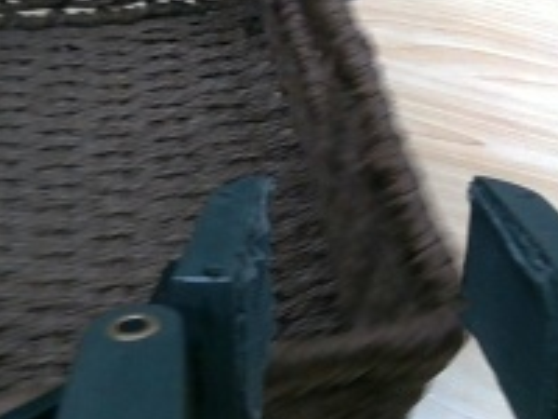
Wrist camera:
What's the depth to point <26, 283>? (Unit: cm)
Estimated at 25.0cm.
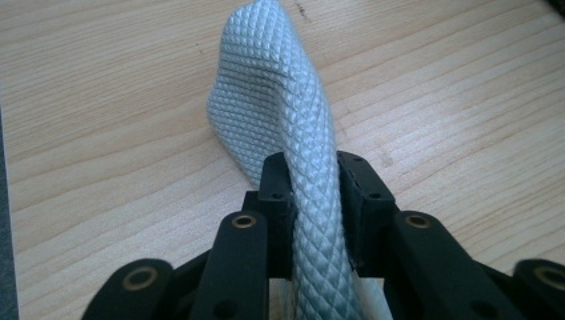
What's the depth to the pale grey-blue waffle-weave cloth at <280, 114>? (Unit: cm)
Estimated at 9.1cm.
